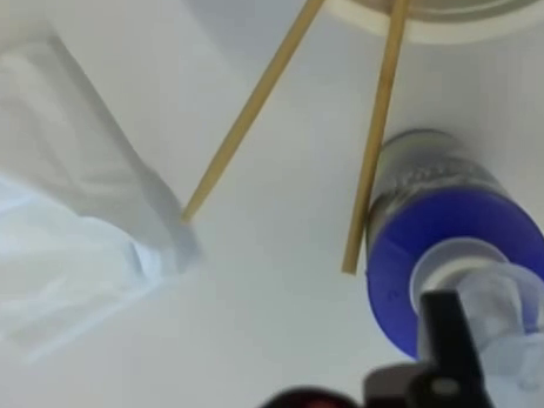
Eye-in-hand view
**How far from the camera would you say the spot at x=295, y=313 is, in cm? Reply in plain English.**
The spot at x=295, y=313 has a depth from the camera of 37.9 cm.

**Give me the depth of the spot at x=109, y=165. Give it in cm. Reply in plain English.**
The spot at x=109, y=165 appears at a camera distance of 35.9 cm.

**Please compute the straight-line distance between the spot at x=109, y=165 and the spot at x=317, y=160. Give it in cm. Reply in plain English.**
The spot at x=109, y=165 and the spot at x=317, y=160 sit about 8.5 cm from each other.

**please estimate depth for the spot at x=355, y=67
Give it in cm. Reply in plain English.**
The spot at x=355, y=67 has a depth from the camera of 35.6 cm.

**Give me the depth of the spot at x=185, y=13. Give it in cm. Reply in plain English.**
Relative to the camera, the spot at x=185, y=13 sits at a depth of 35.6 cm.

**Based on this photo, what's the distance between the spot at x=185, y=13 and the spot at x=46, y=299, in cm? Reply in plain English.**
The spot at x=46, y=299 lies at a distance from the spot at x=185, y=13 of about 13.5 cm.

